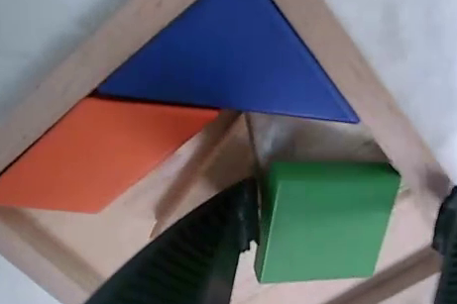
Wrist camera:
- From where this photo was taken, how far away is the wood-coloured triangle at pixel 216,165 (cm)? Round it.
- It's 13 cm away.
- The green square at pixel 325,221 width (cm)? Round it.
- I'd say 4 cm.
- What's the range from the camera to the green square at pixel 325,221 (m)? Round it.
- Estimated at 0.12 m.
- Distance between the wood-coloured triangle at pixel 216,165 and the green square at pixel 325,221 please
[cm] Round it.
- It's about 3 cm.
